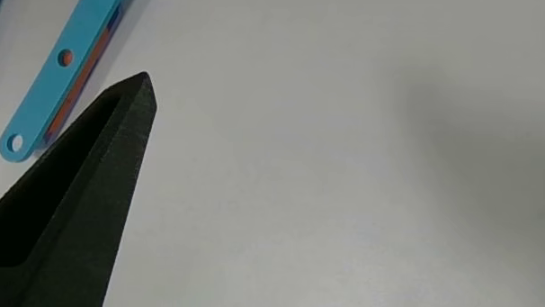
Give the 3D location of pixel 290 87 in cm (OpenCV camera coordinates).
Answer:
(0.9, -3.1, 27.1)

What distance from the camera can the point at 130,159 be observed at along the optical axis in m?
0.114

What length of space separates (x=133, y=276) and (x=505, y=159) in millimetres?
180

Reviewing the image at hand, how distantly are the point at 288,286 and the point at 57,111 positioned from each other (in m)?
0.147

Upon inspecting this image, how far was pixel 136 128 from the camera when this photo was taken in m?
0.117

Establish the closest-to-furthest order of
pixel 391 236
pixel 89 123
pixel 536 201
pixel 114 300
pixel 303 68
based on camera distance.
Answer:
pixel 89 123 < pixel 536 201 < pixel 391 236 < pixel 303 68 < pixel 114 300

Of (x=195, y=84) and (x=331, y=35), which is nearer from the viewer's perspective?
(x=331, y=35)

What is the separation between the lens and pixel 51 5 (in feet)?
1.074

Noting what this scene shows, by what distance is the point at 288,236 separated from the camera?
0.866 ft

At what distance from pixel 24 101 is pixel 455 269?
226 mm

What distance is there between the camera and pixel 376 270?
0.813 feet

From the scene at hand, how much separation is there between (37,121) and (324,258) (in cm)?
16.1

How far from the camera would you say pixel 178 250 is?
28.3 centimetres

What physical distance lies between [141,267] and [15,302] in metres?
0.220

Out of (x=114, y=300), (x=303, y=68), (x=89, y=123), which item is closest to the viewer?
(x=89, y=123)

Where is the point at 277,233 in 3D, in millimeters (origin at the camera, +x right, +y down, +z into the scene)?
(3, 35, 266)

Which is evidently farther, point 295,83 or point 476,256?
point 295,83

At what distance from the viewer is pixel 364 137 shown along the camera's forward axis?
255mm

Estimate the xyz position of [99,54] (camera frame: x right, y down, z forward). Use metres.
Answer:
(-0.089, -0.052, 0.312)

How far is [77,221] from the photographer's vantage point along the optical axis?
3.55 inches

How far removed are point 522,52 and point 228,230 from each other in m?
0.151

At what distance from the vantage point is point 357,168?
0.837ft

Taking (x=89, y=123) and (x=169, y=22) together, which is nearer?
(x=89, y=123)
